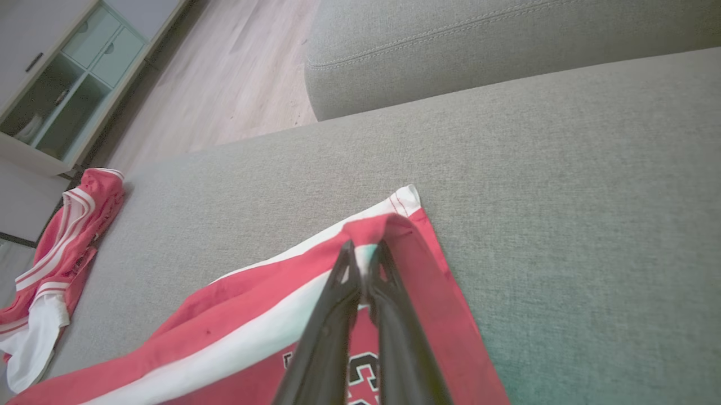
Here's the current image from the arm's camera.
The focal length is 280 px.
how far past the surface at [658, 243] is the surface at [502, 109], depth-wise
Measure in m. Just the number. 0.072
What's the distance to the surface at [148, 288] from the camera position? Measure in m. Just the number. 0.285
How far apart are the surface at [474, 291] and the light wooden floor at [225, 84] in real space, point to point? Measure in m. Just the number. 1.629
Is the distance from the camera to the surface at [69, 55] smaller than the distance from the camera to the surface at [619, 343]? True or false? False
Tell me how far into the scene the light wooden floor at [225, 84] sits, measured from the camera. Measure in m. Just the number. 1.387
